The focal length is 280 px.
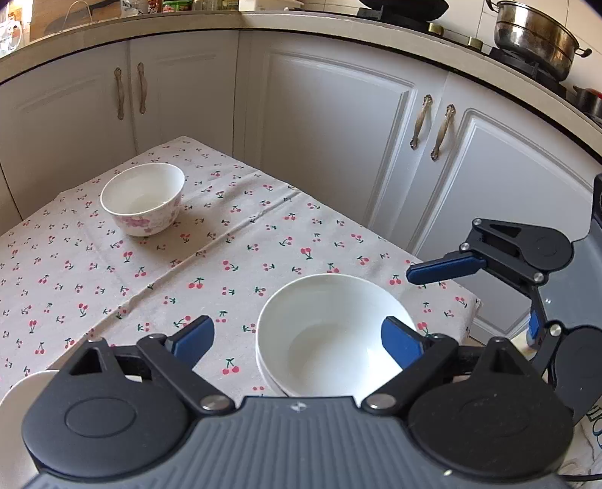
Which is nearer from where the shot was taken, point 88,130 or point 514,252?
point 514,252

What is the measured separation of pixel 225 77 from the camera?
762 mm

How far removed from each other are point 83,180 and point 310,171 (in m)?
0.653

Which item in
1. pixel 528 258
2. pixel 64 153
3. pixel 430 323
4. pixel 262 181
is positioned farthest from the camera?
pixel 64 153

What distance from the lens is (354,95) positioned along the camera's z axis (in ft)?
2.056

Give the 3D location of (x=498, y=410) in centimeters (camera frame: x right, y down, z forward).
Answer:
(4.4, 3.7, 4.3)

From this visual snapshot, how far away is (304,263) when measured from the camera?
0.306m

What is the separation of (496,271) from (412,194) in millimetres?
558

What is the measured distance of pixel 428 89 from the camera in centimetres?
51.1

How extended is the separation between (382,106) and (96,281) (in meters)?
0.663

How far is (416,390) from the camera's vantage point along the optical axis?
61 millimetres

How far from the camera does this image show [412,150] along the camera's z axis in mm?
613

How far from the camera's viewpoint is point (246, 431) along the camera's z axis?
1.77 inches

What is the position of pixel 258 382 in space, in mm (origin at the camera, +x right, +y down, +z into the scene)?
(-35, 111, 207)

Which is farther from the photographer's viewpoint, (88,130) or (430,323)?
(88,130)

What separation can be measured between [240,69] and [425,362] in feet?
3.104

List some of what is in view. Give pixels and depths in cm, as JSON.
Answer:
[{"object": "lone flowered bowl", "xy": [144, 199], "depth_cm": 33.4}]

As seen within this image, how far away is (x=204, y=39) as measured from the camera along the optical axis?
1.990ft
